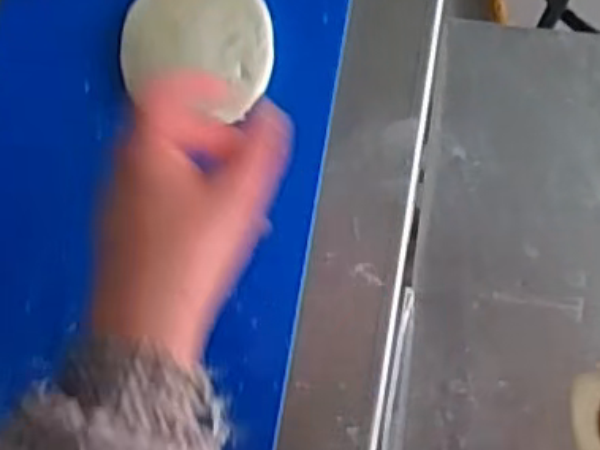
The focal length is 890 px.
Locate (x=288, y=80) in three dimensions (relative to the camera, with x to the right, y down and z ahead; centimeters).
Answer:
(-0.6, -8.1, 49.5)

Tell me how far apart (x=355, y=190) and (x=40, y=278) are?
0.180 metres

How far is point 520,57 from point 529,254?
119 mm

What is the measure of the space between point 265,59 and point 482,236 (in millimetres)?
161

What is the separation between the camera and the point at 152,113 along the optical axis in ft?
1.244

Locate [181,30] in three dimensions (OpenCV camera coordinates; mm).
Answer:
(-66, -109, 496)

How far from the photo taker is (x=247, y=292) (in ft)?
1.570

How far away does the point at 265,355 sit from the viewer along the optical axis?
0.475m

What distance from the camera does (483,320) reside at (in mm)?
504

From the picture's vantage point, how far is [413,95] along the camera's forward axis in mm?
498

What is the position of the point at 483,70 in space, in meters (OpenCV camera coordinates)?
(0.111, -0.093, 0.528)

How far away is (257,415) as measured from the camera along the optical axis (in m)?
0.470

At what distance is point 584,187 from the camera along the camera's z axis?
515 mm

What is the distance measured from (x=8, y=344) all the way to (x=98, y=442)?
0.645 feet

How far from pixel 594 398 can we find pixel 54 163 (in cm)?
31.1

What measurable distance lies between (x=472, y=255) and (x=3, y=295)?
0.858 ft

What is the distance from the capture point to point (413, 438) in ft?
1.649

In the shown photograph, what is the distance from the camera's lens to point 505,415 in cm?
49.6
